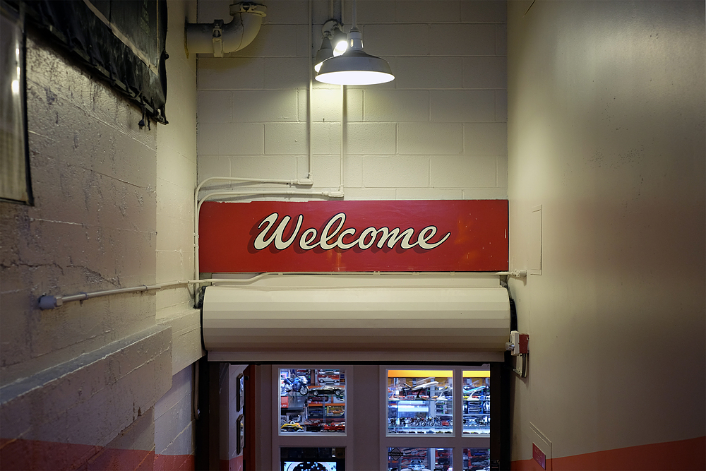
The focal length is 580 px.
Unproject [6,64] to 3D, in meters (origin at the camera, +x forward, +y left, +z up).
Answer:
(1.58, 0.95, 0.47)

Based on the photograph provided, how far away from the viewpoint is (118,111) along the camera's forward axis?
2385 millimetres

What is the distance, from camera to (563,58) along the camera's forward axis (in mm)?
2850

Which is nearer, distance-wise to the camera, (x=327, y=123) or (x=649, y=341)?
(x=649, y=341)

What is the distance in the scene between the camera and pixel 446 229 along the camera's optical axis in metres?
3.96

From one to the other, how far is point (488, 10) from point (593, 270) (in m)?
2.33

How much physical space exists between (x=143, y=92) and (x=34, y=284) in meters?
1.17

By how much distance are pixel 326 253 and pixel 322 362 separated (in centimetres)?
75

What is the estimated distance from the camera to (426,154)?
403 cm

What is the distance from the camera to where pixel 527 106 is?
3510 mm

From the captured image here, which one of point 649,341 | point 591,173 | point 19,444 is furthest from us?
point 591,173

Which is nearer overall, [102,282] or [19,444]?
[19,444]

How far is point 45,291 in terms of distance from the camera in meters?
1.82

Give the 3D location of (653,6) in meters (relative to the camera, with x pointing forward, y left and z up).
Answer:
(1.98, -1.02, 0.78)

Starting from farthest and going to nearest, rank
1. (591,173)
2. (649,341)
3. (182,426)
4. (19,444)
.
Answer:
(182,426), (591,173), (649,341), (19,444)

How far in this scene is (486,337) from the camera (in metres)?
3.78

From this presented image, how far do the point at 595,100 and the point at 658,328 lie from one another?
3.38 ft

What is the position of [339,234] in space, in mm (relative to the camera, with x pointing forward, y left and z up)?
(3965, 94, 5)

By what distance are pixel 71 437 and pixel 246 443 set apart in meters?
5.70

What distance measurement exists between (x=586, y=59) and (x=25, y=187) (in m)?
2.26

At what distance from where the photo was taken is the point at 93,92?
2.14m

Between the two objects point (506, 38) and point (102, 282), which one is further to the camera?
point (506, 38)

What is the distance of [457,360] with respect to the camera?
397cm
